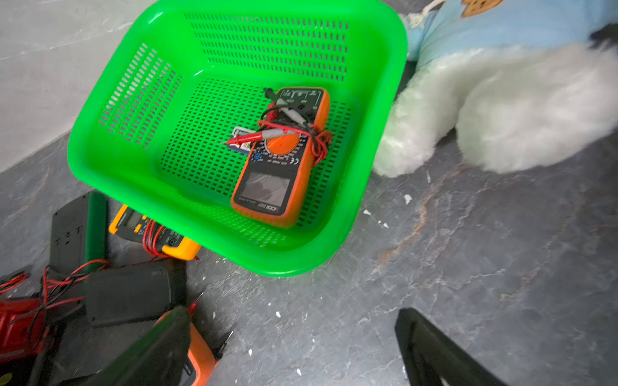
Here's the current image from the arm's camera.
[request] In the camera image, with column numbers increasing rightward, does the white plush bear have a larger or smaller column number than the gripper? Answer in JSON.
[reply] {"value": "larger"}
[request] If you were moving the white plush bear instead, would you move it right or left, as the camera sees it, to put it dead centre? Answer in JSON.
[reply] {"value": "left"}
